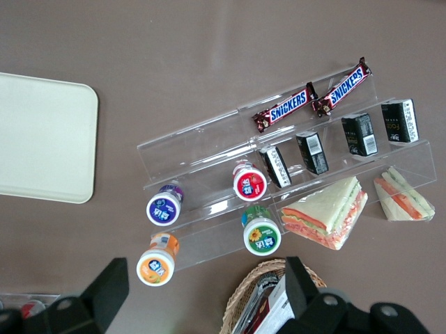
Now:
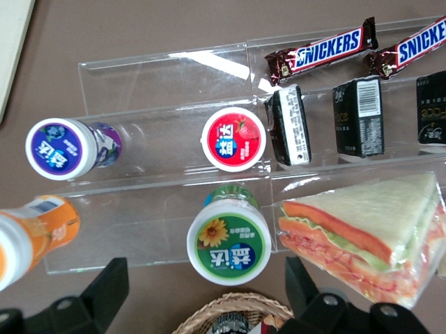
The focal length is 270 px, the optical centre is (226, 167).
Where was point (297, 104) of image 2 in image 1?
[277, 156]
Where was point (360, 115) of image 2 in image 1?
[312, 154]
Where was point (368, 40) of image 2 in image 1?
[311, 95]
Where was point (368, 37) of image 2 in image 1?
[311, 94]
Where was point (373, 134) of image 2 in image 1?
[321, 162]
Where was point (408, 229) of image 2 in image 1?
[334, 215]
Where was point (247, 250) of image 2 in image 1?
[271, 238]
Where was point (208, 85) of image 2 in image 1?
[220, 141]
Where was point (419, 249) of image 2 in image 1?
[341, 221]
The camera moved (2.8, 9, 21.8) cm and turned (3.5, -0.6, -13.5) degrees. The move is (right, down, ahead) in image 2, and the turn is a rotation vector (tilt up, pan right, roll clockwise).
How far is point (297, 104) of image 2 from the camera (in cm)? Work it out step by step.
In image 1: (277, 156)
Lens distortion: small
Corrected for the turn = (277, 156) rotated by (-3.5, 0.6, 13.5) degrees = (279, 185)
Disparity in y = 185 - 104 = 81 px
Pixels from centre = 185 - 167 = 18 px
Depth = (focal length × move down - pixels from centre × move ahead) / disparity = (270 × 9 - 18 × 21.8) / 81 = (2430 - 392.4) / 81 = 2037.6 / 81 = 25.2 cm
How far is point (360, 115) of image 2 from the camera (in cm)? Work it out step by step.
In image 1: (312, 154)
Lens distortion: small
Corrected for the turn = (312, 154) rotated by (-3.5, 0.6, 13.5) degrees = (314, 191)
Disparity in y = 191 - 115 = 76 px
Pixels from centre = 191 - 167 = 24 px
Depth = (focal length × move down - pixels from centre × move ahead) / disparity = (270 × 9 - 24 × 21.8) / 76 = (2430 - 523.2) / 76 = 1906.8 / 76 = 25.1 cm
